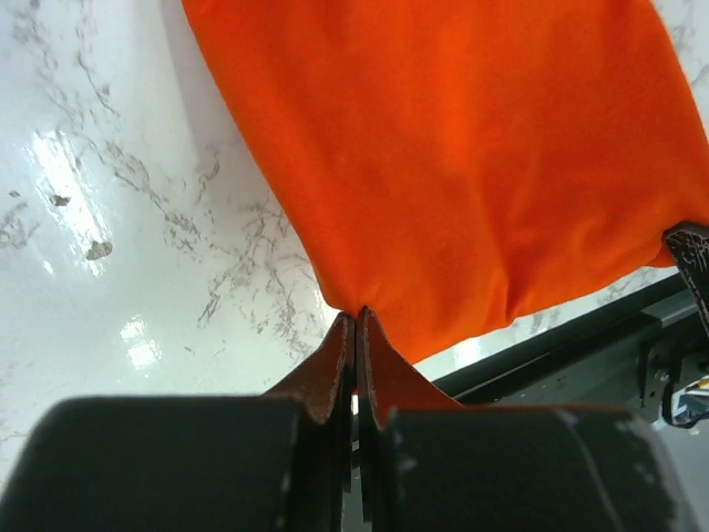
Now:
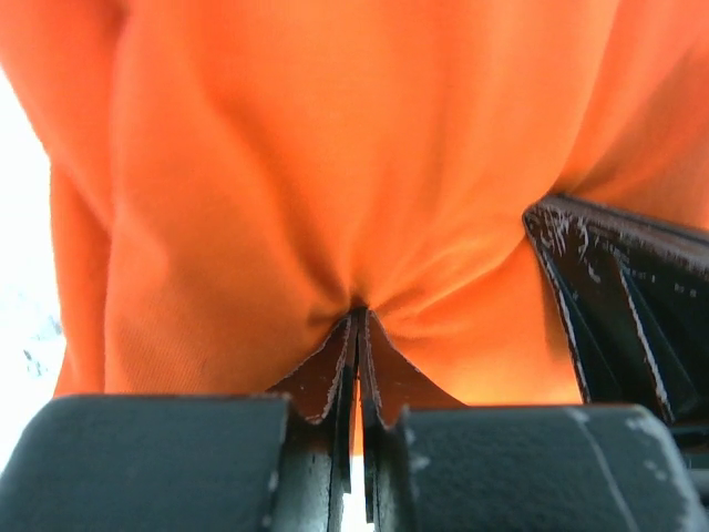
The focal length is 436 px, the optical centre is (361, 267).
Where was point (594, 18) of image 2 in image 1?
out of view
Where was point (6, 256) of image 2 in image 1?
out of view
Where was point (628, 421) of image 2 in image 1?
on the gripper
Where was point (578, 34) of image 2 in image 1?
out of view
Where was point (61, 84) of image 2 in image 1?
out of view
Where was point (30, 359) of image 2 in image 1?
out of view
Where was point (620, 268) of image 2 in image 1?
out of view
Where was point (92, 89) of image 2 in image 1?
out of view
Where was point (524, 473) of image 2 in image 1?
on the gripper
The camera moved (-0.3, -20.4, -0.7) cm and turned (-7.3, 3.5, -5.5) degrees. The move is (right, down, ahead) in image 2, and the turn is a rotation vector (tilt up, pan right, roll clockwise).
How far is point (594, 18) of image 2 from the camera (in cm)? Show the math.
Same point in image 1: out of view, so can't triangulate
Depth ≈ 12.0 cm
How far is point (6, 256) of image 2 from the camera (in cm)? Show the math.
Same point in image 1: out of view, so can't triangulate
Depth ≈ 10.5 cm
